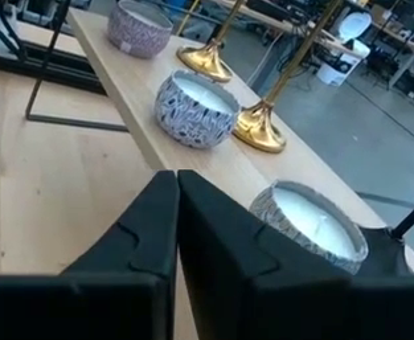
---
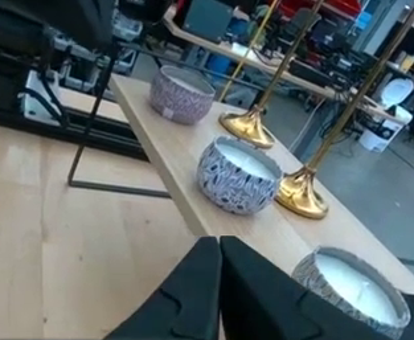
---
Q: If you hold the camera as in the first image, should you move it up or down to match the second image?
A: up
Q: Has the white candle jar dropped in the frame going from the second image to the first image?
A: no
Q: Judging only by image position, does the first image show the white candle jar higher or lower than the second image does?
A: higher
